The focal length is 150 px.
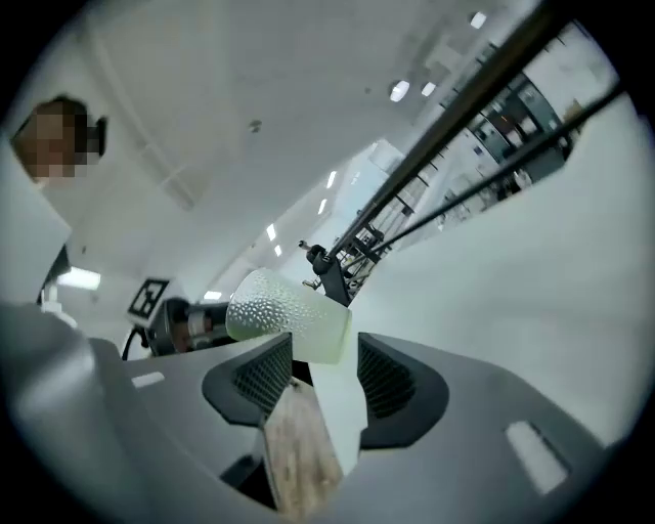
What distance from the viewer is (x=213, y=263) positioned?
7.031ft

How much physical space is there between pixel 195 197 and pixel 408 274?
10.076ft

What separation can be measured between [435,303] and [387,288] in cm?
23.3

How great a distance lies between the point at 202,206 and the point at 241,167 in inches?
36.75

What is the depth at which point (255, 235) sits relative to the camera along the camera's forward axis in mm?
2414

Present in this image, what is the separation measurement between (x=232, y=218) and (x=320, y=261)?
184.2cm

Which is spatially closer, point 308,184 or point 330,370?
point 330,370

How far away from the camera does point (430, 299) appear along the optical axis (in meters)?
0.286

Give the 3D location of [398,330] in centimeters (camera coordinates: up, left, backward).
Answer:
(-15.6, -15.8, -30.8)

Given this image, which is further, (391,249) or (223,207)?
(391,249)

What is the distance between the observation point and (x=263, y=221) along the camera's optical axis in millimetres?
2461

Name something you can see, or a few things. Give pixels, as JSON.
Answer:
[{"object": "cup", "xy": [287, 313]}]

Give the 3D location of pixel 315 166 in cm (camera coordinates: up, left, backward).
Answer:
(186.6, 22.6, -281.0)

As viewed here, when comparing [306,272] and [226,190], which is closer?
[226,190]

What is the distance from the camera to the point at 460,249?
293 mm

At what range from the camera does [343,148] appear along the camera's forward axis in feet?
10.037

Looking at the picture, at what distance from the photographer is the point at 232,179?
2.223 metres

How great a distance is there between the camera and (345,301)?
1.280 m
